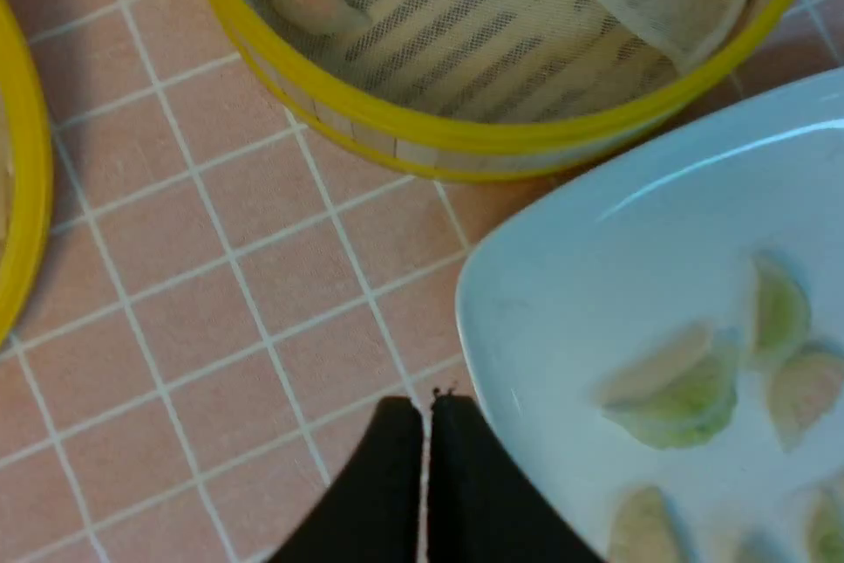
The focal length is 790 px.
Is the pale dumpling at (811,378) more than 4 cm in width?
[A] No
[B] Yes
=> [A]
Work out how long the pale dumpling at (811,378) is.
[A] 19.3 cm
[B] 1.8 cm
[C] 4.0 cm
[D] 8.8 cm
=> [C]
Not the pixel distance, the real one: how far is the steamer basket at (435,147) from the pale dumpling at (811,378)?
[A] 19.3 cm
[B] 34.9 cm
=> [A]
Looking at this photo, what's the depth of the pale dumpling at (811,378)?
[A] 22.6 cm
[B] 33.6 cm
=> [B]
